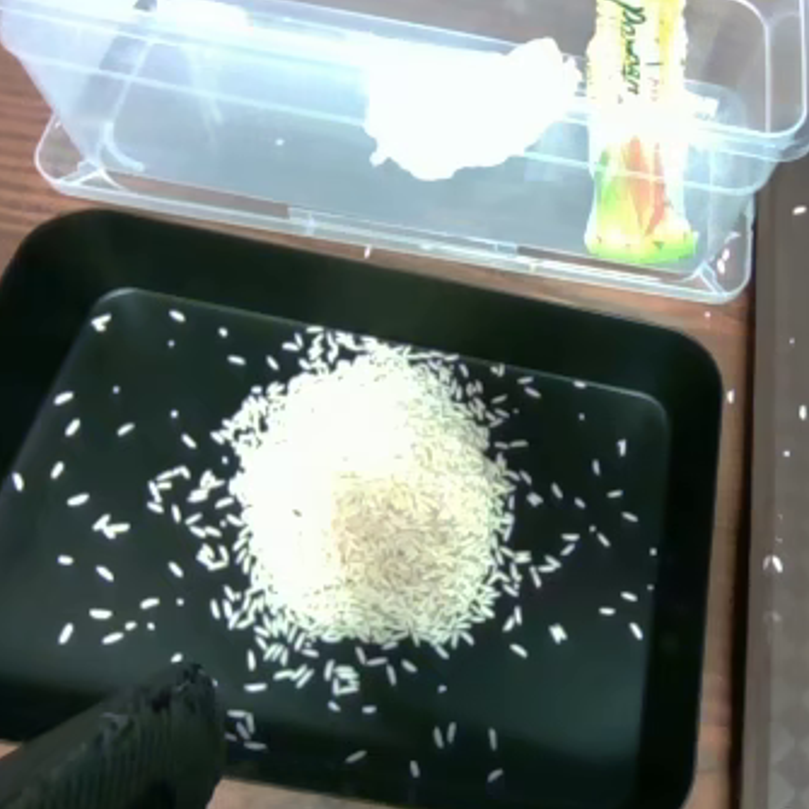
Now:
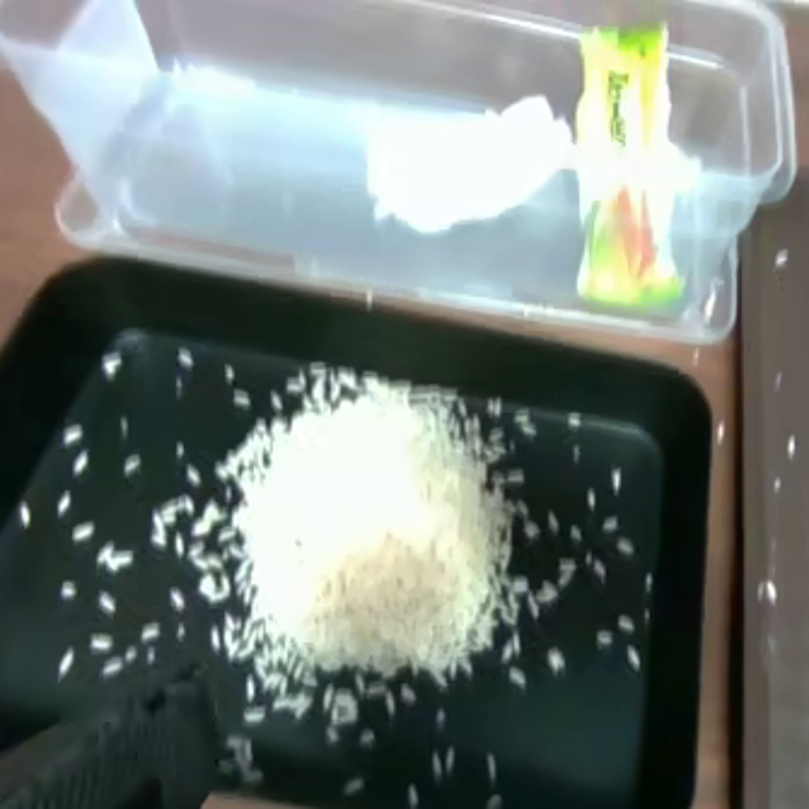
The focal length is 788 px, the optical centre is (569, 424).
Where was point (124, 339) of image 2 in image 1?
[114, 295]
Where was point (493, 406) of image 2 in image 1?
[496, 368]
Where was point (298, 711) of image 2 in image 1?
[299, 682]
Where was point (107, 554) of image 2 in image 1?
[103, 522]
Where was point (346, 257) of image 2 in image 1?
[343, 207]
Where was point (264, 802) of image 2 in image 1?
[269, 784]
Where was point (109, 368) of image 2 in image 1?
[100, 326]
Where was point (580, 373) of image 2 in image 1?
[587, 336]
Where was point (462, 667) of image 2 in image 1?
[463, 639]
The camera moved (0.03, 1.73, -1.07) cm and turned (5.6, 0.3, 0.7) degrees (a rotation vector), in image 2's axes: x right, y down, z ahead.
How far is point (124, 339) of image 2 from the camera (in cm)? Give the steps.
Match in image 1: (114, 295)
Lens distortion: small
With the camera's turn undone = (114, 295) rotated by (-5.6, -0.3, -0.7) degrees = (112, 378)
Shift in y = 378 - 339 = 39 px
Pixels from centre = 378 - 424 = -46 px
Depth = (focal length * move down - pixels from centre * move ahead) / shift = (788 * 1.73 - (-46) * (-1.07)) / 39 = (1363.24 - 49.22) / 39 = 1314.02 / 39 = 33.7 cm
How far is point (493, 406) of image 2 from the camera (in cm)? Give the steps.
Match in image 1: (496, 368)
Lens distortion: small
With the camera's turn undone = (496, 368) rotated by (-5.6, -0.3, -0.7) degrees = (492, 446)
Shift in y = 446 - 406 = 40 px
Pixels from centre = 446 - 424 = 22 px
Depth = (focal length * move down - pixels from centre * move ahead) / shift = (788 * 1.73 - 22 * (-1.07)) / 40 = (1363.24 - (-23.54)) / 40 = 1386.78 / 40 = 34.7 cm
